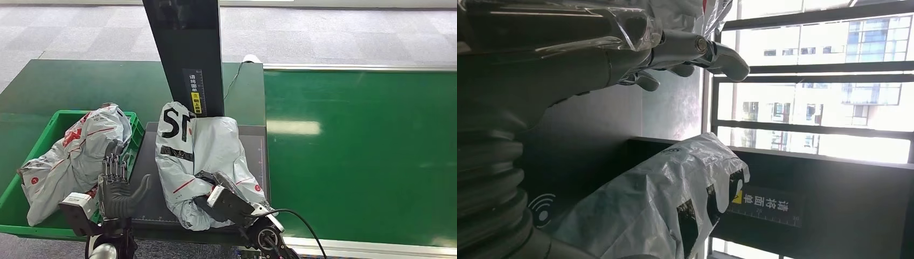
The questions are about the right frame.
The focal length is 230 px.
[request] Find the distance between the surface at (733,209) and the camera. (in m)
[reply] 0.308m
